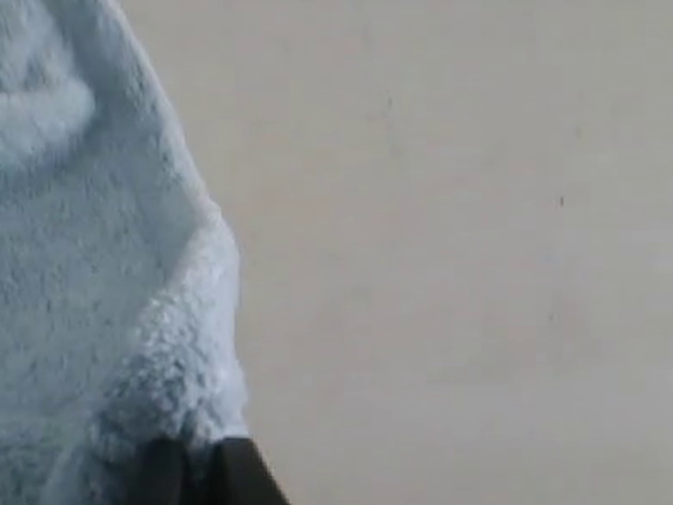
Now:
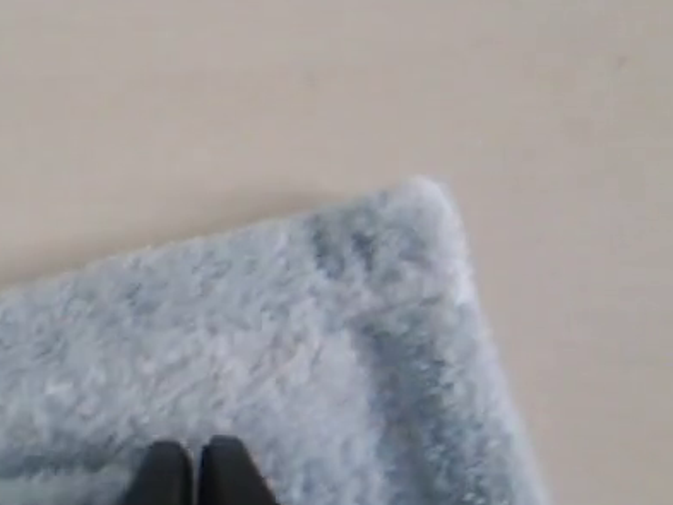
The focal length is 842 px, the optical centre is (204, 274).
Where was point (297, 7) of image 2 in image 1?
out of view
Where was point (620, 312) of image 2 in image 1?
out of view
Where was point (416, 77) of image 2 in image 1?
out of view
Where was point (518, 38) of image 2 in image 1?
out of view
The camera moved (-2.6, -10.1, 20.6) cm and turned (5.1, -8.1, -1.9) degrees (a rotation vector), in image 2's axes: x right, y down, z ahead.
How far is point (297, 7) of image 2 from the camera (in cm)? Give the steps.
In image 1: out of view, so can't triangulate
Depth by eye ≈ 16.2 cm
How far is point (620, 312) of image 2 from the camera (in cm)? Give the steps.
In image 1: out of view, so can't triangulate
Depth by eye ≈ 14.4 cm
